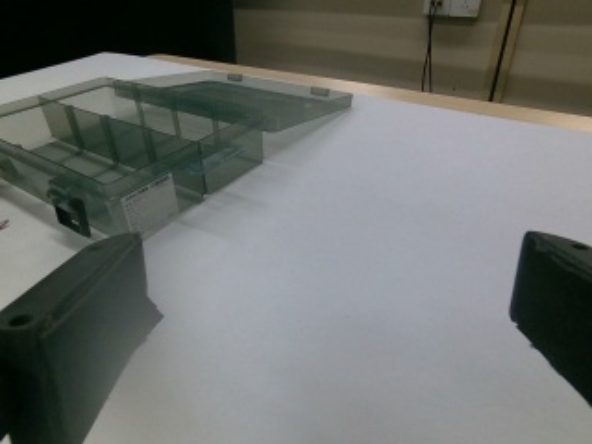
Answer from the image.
farther target (the white label at [150, 208], the compartmented tray at [121, 148]) = the compartmented tray
the white label at [150, 208] - width = 31 mm
